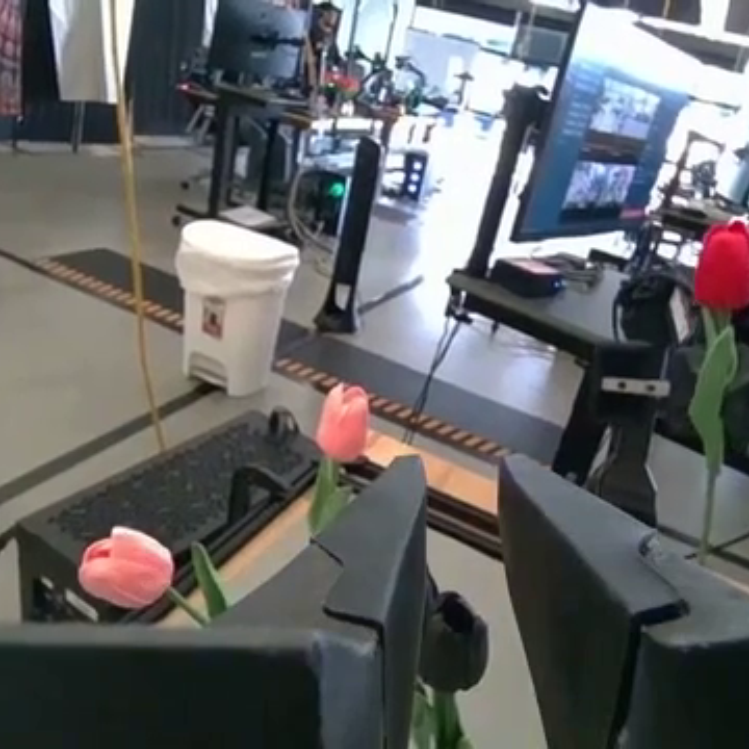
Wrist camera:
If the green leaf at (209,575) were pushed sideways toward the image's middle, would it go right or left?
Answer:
right
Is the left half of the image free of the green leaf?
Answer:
no
